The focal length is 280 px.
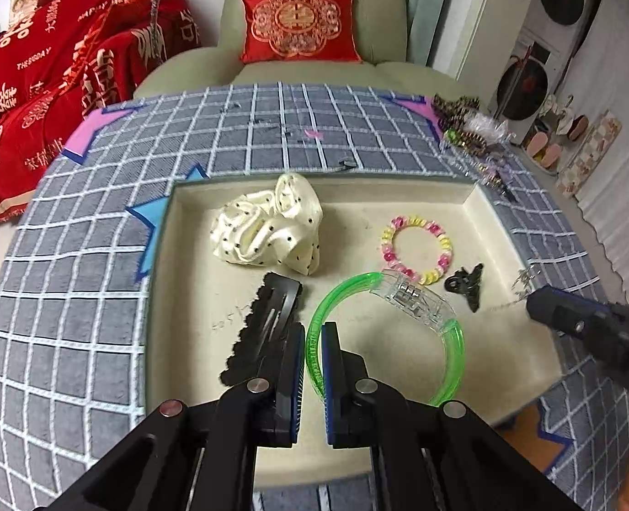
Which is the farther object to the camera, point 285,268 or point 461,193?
point 461,193

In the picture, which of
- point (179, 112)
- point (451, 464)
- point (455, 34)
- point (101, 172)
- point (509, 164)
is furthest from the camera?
point (455, 34)

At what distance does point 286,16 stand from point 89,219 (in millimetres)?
919

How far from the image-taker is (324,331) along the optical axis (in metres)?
0.11

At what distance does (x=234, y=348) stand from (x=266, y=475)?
0.08 meters

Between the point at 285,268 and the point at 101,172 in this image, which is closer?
the point at 285,268

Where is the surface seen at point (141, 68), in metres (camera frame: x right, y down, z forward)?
(-0.516, -0.560, 0.585)

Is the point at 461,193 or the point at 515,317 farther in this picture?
the point at 461,193

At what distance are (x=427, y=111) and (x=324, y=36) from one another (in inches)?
24.13

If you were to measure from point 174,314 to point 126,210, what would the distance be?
0.426 ft

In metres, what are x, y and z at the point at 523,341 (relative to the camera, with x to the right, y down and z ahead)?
(0.184, 0.075, 0.190)

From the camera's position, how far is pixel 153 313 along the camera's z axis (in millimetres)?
146

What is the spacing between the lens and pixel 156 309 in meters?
0.15

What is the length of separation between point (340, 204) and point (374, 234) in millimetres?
41

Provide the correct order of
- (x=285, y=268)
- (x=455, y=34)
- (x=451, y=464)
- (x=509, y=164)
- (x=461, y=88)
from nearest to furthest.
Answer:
(x=451, y=464) < (x=285, y=268) < (x=509, y=164) < (x=461, y=88) < (x=455, y=34)

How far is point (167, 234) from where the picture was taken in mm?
183

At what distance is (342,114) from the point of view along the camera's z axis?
353 mm

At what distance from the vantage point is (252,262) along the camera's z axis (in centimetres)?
16.4

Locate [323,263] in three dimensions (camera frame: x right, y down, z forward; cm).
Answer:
(0.7, 0.6, 20.9)

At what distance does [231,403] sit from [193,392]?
102 mm

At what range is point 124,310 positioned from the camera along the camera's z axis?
172 mm

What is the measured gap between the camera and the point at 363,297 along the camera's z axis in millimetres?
197

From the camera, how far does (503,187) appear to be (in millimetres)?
318
